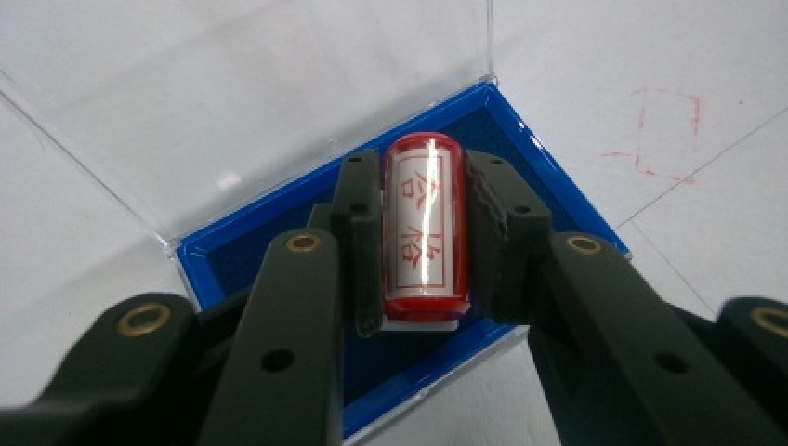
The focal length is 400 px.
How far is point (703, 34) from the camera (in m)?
0.186
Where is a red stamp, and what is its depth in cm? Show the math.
Pixel: (424, 227)
Edge pixels: (422, 132), (426, 324)
Size in the image = sqrt((426 - 422)^2 + (324 - 132)^2) = 192 px
Real size: about 5.0 cm
Depth = focal length * real size / size in the image = 400 * 5.0 / 192 = 10.4 cm
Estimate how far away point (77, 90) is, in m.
0.179
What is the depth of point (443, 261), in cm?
9.9
